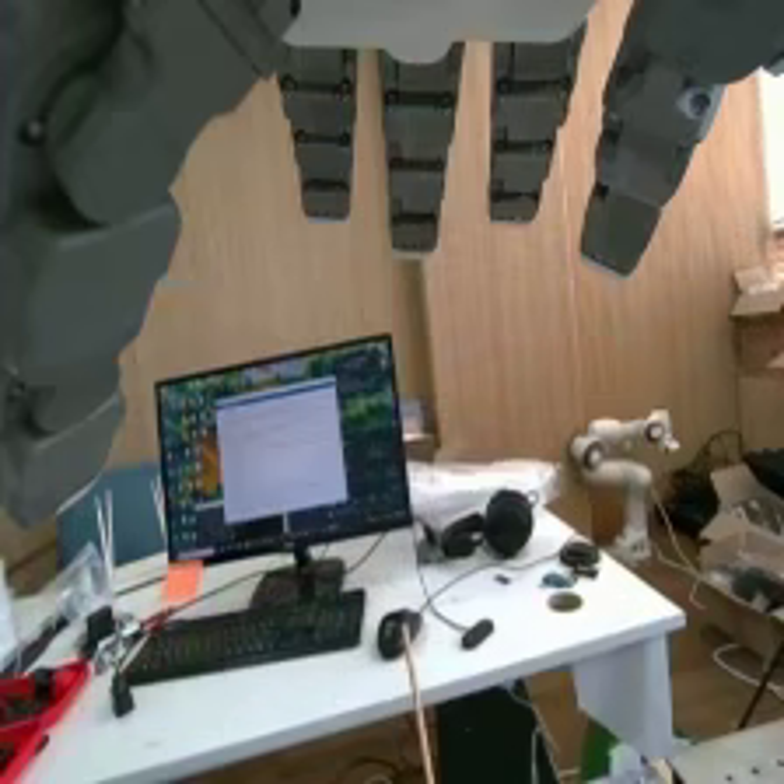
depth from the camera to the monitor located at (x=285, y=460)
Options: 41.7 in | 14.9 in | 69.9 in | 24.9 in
41.7 in
